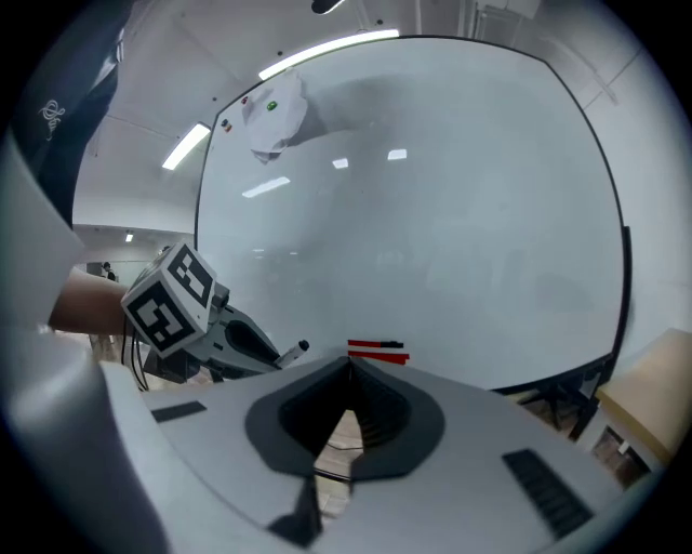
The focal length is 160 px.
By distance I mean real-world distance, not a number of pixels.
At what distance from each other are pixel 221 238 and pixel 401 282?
0.45m

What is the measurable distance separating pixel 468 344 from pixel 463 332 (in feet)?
0.08

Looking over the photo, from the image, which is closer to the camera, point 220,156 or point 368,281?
point 368,281

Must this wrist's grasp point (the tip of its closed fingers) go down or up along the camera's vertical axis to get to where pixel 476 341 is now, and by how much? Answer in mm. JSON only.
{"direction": "down", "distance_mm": 51}

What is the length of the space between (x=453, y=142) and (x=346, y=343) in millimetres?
399

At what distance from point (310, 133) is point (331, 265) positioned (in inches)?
11.18

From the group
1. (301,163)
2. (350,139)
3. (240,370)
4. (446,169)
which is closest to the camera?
(240,370)

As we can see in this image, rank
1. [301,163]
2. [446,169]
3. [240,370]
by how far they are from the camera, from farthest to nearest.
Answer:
[301,163], [446,169], [240,370]

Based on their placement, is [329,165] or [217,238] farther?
[217,238]

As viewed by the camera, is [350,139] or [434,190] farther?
[350,139]

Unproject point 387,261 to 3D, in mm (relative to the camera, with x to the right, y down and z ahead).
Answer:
(62, -25, 249)

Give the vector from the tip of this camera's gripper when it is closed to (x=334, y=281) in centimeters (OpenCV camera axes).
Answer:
(-1.5, -4.5, 17.1)

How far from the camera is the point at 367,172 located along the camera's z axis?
247 mm

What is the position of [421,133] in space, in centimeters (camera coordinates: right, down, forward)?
(12.6, -24.8, 21.3)

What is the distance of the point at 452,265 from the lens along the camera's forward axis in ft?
0.72

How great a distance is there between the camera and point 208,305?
0.13 m

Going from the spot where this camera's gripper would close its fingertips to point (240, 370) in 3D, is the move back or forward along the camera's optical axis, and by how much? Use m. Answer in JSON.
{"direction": "forward", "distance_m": 0.044}

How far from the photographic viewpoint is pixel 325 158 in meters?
0.27

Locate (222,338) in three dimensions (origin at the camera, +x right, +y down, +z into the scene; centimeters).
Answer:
(-14.6, 7.1, 15.6)

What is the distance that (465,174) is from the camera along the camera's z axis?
201 mm

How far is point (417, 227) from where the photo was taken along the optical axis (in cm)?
23.2

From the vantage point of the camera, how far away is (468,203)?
20.5cm

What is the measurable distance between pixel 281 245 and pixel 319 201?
0.11 meters

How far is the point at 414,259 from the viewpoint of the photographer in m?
0.24

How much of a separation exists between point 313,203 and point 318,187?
0.03 metres

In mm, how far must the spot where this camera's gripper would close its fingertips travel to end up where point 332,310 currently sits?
178

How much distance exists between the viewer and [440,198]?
8.55 inches
